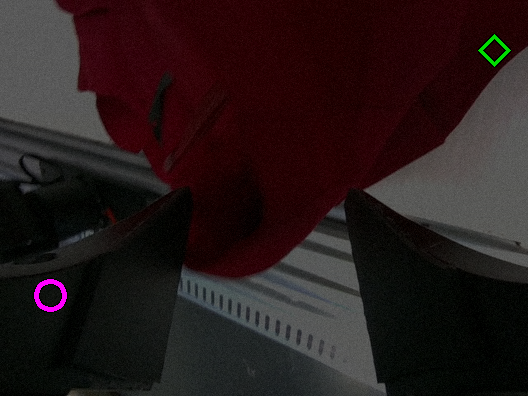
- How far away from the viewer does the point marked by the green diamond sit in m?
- 0.168 m
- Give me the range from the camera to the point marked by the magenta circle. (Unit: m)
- 0.061 m
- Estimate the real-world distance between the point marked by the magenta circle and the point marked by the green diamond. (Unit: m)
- 0.218 m
